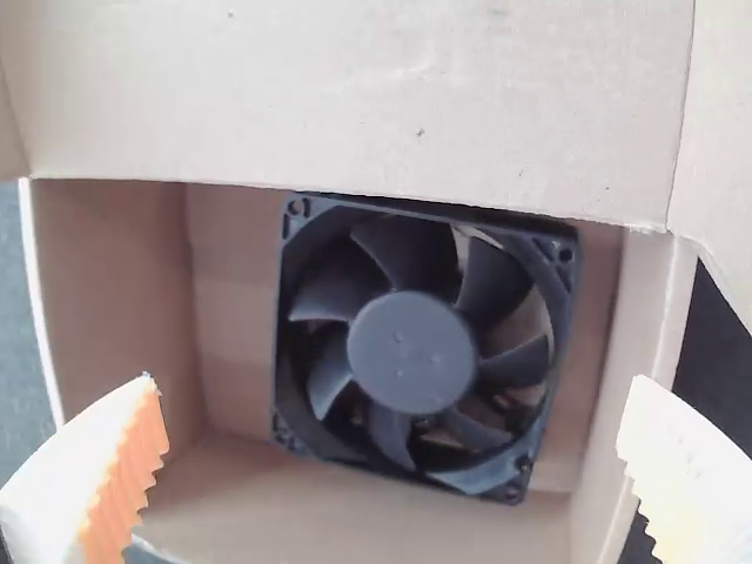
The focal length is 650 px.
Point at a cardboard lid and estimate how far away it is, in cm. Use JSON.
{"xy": [538, 106], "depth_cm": 12.4}
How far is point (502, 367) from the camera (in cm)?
21.9
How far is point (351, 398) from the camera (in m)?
0.231
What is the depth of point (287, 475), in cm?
24.0
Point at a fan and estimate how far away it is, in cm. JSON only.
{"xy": [393, 314], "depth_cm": 19.9}
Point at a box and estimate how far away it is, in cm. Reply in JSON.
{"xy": [147, 112], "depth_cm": 14.6}
